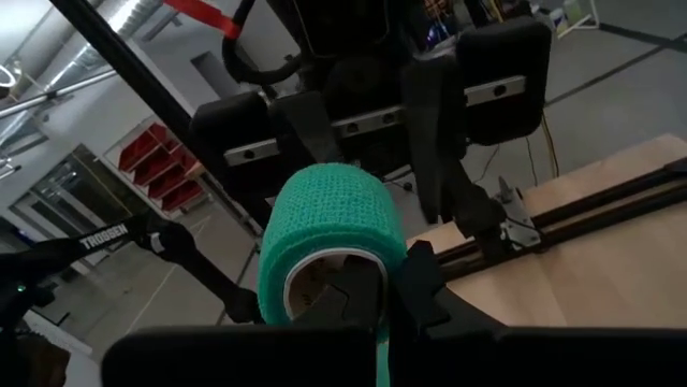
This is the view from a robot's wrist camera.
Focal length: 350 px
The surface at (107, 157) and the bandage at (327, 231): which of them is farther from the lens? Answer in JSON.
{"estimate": "surface at (107, 157)"}

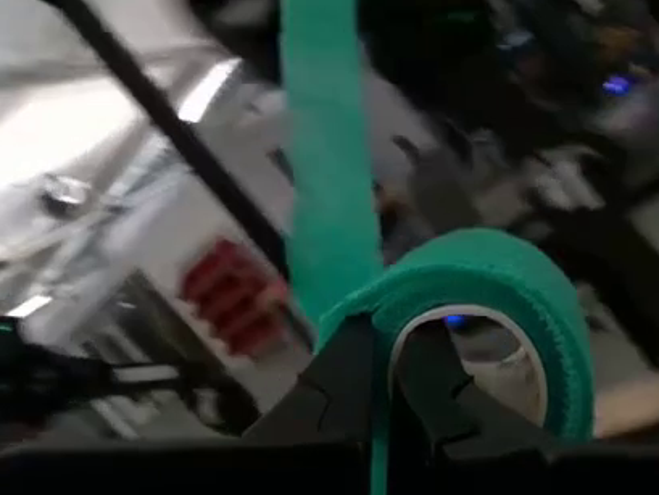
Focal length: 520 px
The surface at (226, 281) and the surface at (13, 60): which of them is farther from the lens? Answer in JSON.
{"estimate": "surface at (226, 281)"}

